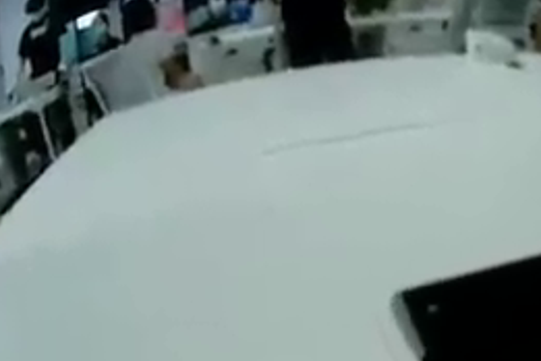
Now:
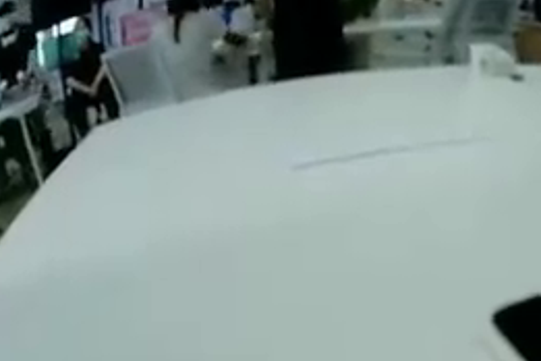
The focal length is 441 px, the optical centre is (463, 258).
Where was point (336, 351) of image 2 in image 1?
[249, 325]
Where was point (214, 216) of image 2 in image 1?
[182, 200]
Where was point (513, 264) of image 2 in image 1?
[446, 245]
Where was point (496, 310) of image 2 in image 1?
[414, 290]
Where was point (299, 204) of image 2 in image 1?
[259, 187]
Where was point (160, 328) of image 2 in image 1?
[111, 301]
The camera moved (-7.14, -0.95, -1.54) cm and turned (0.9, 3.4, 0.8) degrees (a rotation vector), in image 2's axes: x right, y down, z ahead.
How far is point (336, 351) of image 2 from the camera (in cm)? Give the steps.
In image 1: (249, 325)
Lens distortion: too large to triangulate
Estimated depth ≈ 26.0 cm
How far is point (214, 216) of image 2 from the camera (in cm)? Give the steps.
In image 1: (182, 200)
Lens distortion: too large to triangulate
Estimated depth ≈ 39.9 cm
